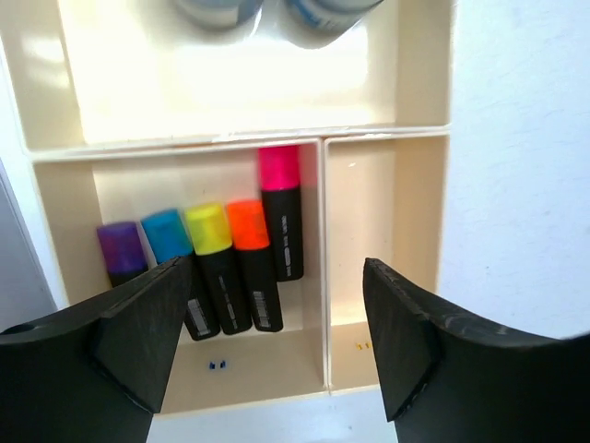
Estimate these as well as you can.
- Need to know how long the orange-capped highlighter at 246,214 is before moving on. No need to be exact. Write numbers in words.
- Eleven centimetres
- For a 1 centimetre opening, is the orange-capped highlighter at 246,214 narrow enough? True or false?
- False
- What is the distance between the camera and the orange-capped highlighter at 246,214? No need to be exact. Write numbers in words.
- Twenty-five centimetres
